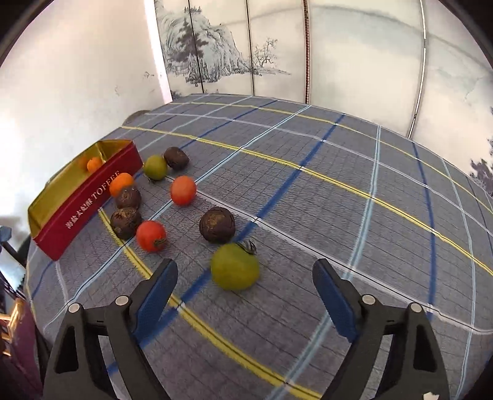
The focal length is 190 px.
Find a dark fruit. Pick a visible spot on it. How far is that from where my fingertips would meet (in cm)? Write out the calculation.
Where the fingertips would meet: at (246, 262), depth ≈ 12.9 cm
Dark fruit: at (216, 225), depth ≈ 16.7 cm
Ahead = object depth − fingertip depth = 16.7 − 12.9 = 3.8 cm
Right of the fingertips ≈ -2.7 cm
Down from the fingertips ≈ -2.2 cm
Straight-line distance = √(ahead² + right² + down²) = √(3.8² + (-2.7)² + (-2.2)²) = 5.2 cm
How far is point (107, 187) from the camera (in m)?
0.237
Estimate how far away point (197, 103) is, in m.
0.555
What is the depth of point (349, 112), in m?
0.653
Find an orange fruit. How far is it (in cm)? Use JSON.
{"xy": [124, 179], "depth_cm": 21.8}
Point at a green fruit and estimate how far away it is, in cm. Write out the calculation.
Position in the image: (235, 268)
Edge pixels: (210, 268), (259, 265)
Apparent span = √((259 − 210)² + (268 − 265)²) = 49 px
Real span ≈ 3.5 cm
Distance from the camera = focal length × real span ÷ apparent span = 190 × 3.5 ÷ 49 = 13.6 cm
